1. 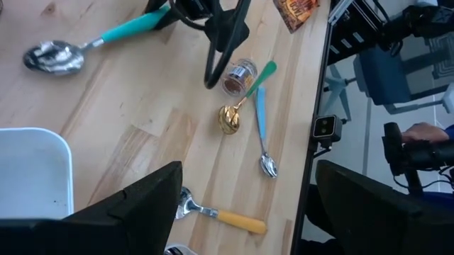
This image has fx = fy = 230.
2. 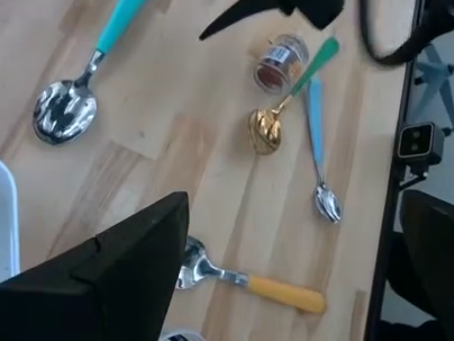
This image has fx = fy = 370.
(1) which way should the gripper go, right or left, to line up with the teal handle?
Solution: right
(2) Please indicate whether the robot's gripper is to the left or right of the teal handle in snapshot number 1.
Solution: right
